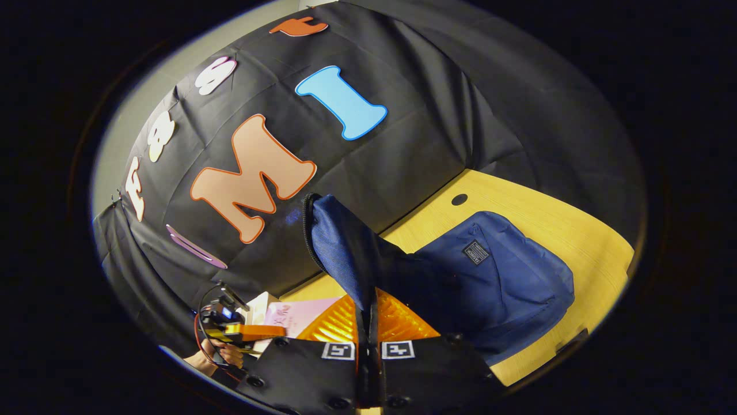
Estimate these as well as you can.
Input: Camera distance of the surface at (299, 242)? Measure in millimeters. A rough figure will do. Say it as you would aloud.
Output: four hundred eleven millimetres
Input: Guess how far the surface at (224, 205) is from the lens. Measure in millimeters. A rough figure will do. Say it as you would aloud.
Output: three hundred thirty-one millimetres
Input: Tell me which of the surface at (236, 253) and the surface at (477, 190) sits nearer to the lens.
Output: the surface at (477, 190)
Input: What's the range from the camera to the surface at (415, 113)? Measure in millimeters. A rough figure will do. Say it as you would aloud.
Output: three hundred six millimetres
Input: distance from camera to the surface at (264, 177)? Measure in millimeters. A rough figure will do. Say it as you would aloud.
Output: three hundred twenty-three millimetres
